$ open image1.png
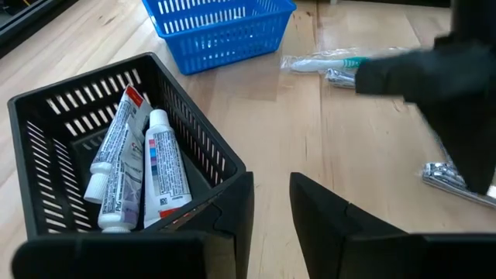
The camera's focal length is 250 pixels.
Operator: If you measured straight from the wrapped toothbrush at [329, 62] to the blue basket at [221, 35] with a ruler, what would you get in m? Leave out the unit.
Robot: 0.128
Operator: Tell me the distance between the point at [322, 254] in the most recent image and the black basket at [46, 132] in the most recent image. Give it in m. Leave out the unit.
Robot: 0.223
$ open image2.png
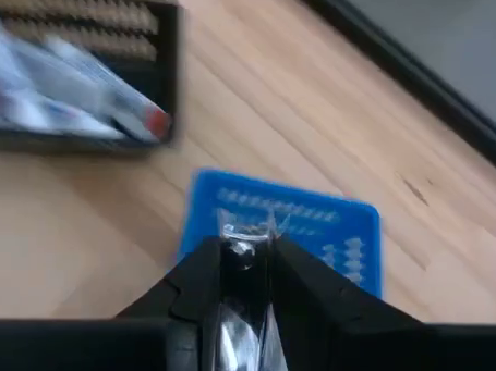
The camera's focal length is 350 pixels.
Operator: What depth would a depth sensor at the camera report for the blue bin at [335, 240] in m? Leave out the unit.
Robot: 0.241
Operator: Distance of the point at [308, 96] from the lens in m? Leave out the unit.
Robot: 0.317
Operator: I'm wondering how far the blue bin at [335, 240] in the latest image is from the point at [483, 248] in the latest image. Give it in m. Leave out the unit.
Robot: 0.155
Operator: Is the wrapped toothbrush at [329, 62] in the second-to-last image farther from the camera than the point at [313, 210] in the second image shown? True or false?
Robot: True
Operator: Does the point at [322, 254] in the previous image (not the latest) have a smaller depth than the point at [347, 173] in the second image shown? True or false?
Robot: True
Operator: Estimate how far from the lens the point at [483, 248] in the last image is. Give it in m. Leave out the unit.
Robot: 0.310
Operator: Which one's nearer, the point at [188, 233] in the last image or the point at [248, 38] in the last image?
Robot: point at [188, 233] in the last image
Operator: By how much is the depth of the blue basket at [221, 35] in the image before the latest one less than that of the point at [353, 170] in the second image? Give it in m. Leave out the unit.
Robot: 0.040
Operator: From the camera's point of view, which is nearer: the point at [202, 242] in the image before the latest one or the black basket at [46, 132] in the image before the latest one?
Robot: point at [202, 242] in the image before the latest one
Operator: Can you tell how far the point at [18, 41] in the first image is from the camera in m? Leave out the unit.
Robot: 0.324
